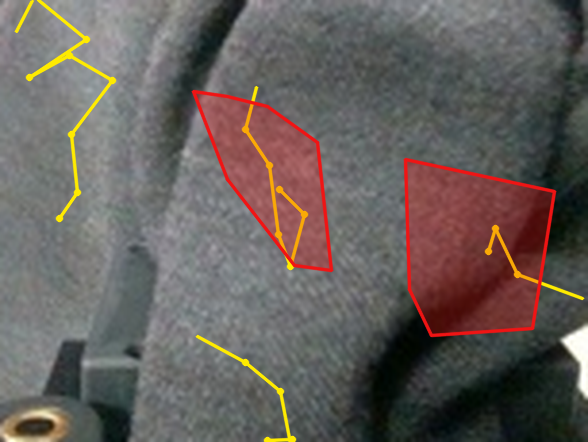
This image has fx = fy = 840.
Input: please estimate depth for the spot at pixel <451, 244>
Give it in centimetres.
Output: 6.6
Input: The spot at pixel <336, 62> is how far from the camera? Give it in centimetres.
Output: 6.6
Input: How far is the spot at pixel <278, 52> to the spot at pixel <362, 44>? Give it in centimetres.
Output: 0.7
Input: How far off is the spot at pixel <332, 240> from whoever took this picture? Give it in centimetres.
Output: 6.5
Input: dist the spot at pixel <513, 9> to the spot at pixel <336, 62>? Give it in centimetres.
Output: 1.4
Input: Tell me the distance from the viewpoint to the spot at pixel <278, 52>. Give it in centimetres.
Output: 6.7
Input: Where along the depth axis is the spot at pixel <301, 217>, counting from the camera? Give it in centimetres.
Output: 6.6
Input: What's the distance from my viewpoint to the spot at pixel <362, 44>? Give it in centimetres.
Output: 6.6
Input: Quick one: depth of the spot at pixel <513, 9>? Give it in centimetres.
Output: 6.6
